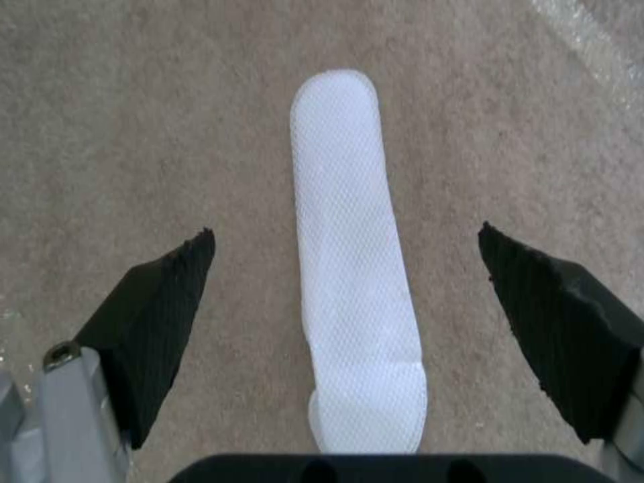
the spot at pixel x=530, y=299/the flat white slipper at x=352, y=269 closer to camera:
the spot at pixel x=530, y=299
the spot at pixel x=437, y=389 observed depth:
287 mm
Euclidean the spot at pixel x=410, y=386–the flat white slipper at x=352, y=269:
82 mm
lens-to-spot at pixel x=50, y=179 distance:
277 mm
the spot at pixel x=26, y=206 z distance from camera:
273 mm
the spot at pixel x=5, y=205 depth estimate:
271 mm
